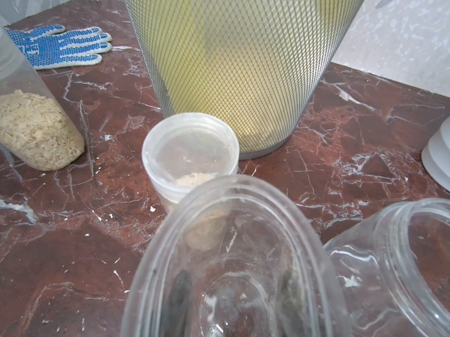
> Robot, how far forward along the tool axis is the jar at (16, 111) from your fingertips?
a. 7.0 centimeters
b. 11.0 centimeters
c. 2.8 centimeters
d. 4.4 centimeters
b. 11.0 centimeters
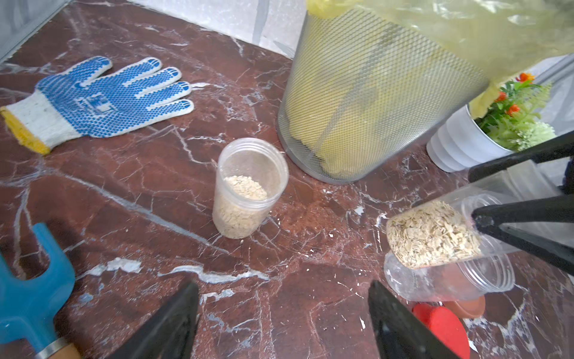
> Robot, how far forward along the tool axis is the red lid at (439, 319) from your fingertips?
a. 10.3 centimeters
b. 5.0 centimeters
a. 10.3 centimeters
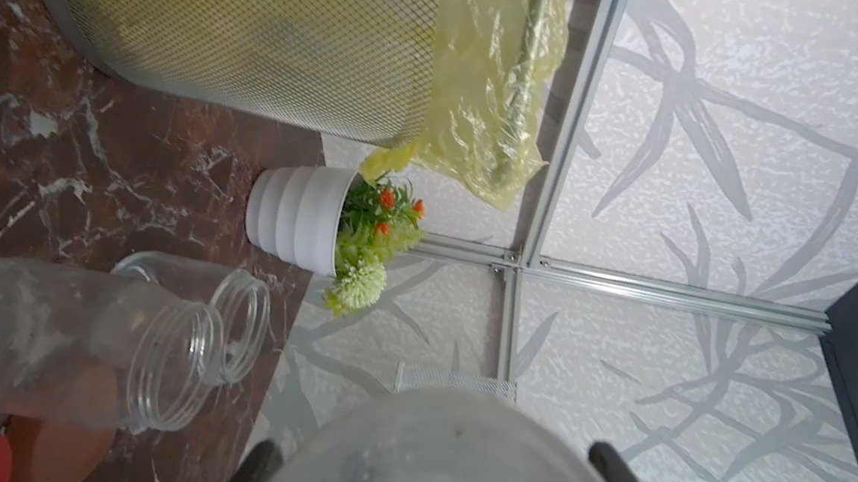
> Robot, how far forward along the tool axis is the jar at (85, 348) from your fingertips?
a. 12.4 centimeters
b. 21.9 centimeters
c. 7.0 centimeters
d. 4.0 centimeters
a. 12.4 centimeters
